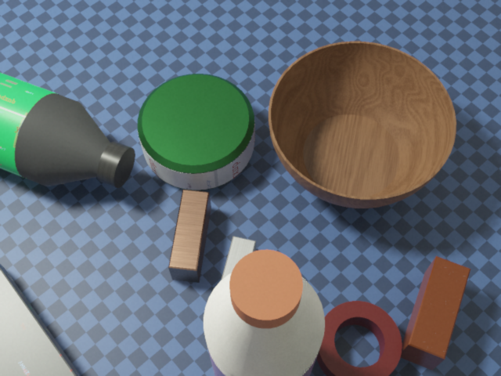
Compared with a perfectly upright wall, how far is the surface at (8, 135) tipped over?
~53°
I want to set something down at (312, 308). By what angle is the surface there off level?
~66°
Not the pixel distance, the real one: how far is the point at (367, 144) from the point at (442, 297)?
~5.3 inches
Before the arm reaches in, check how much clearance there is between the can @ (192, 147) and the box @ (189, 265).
~0.4 inches
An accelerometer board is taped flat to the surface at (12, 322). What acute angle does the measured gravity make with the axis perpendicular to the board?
~0°
